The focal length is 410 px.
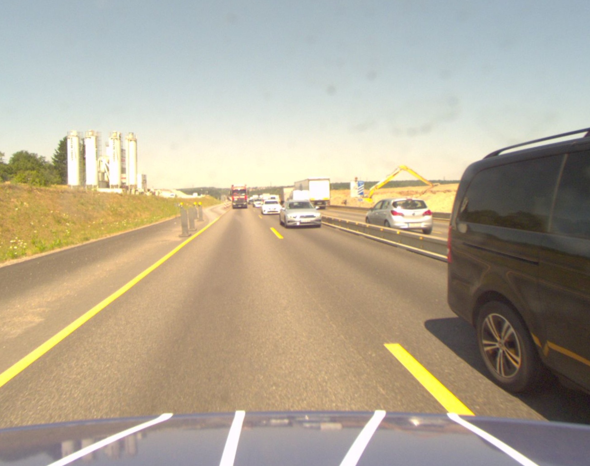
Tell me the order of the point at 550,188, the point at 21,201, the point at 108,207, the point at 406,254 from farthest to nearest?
1. the point at 108,207
2. the point at 21,201
3. the point at 406,254
4. the point at 550,188

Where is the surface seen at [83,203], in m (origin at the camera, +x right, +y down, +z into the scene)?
(-16.69, -2.28, 30.05)

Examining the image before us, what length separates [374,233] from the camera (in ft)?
48.9

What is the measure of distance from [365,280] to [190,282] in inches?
140

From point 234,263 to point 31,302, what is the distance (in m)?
4.96

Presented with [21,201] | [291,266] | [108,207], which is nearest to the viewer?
[291,266]

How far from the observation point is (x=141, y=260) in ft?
38.0

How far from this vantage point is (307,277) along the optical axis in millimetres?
8907

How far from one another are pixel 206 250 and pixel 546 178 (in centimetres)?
1175

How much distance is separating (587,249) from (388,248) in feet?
33.3

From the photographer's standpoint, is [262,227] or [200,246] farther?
[262,227]

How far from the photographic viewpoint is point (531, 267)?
10.0 feet

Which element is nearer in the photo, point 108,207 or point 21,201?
point 21,201

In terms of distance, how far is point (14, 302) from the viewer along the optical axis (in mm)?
6845

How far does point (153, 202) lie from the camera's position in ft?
180

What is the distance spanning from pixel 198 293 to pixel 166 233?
14.7m

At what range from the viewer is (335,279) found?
8656 mm

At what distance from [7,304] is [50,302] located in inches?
28.1

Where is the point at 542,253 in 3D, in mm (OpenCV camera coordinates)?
(1577, 120, 2983)

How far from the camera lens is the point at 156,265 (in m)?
10.5

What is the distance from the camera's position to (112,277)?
9026mm

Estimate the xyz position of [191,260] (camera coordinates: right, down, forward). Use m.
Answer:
(-3.07, 0.76, 11.62)

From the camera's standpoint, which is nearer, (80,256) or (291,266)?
(291,266)
